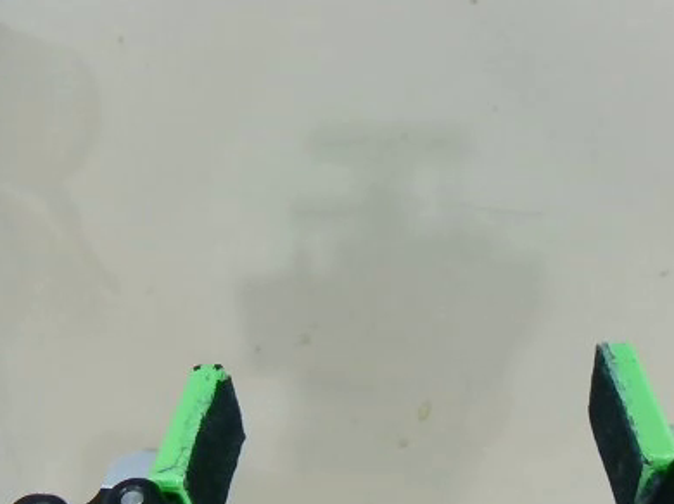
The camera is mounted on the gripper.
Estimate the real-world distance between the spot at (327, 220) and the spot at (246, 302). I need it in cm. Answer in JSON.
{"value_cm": 6.2}

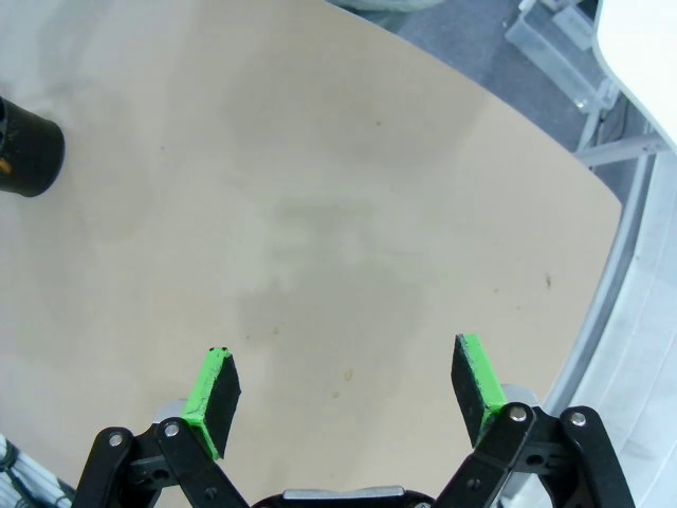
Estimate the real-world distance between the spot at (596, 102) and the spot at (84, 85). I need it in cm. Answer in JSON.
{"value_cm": 173.9}

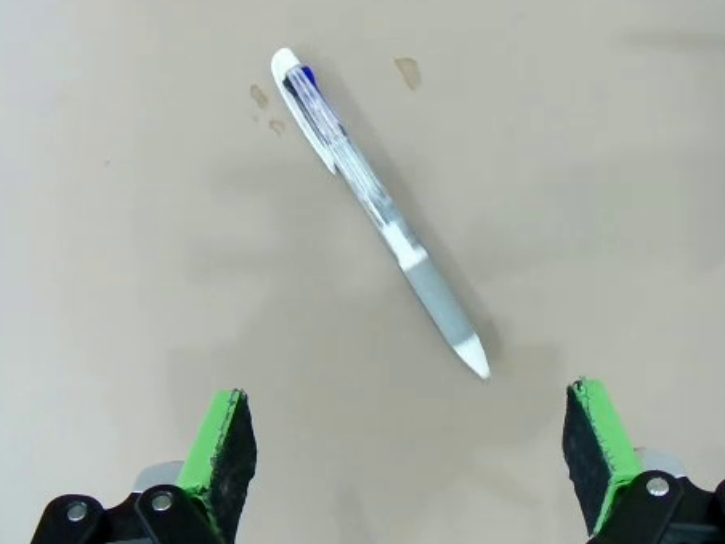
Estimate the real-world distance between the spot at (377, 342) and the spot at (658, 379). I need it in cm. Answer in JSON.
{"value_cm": 11.1}

